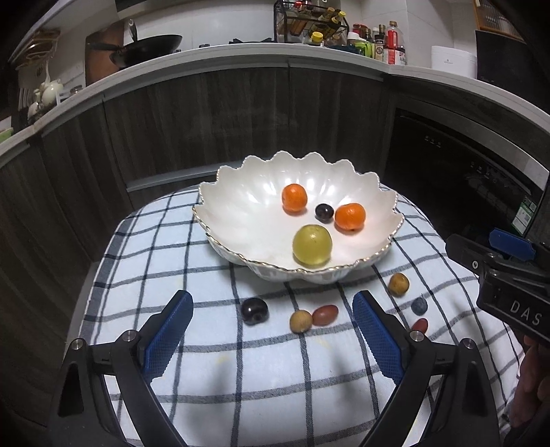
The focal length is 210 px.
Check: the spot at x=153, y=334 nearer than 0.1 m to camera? yep
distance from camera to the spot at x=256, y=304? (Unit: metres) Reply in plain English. 0.198 m from the camera.
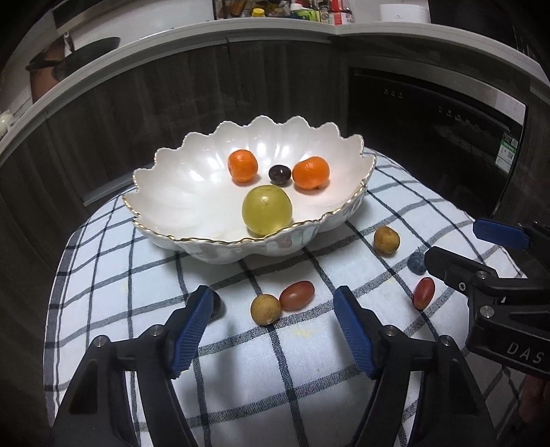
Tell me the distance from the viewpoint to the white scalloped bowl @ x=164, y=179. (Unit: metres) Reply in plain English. It's about 0.256 m away.
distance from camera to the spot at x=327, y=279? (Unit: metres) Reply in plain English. 0.173 m from the camera.
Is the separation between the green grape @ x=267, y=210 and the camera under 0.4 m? yep
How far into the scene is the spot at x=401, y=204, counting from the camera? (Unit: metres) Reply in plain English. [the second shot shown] Roughly 0.228 m from the viewpoint.
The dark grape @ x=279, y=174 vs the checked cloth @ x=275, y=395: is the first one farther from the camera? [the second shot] yep
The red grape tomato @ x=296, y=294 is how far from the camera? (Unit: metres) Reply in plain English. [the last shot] 0.152 m, roughly.
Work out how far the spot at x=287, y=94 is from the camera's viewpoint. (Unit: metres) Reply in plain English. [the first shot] The depth is 0.542 m.
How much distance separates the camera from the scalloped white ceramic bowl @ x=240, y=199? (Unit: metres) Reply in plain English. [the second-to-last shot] 0.346 m from the camera.
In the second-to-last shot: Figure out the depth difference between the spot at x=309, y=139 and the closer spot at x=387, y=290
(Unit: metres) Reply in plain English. Something like 0.433 m.
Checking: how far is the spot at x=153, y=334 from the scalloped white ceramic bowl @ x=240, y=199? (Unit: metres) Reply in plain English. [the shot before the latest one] 0.294 m or so.
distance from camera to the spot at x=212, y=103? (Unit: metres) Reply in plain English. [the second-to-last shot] The depth is 0.514 m.
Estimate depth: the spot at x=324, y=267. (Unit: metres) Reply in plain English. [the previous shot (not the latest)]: It's 0.247 m away.
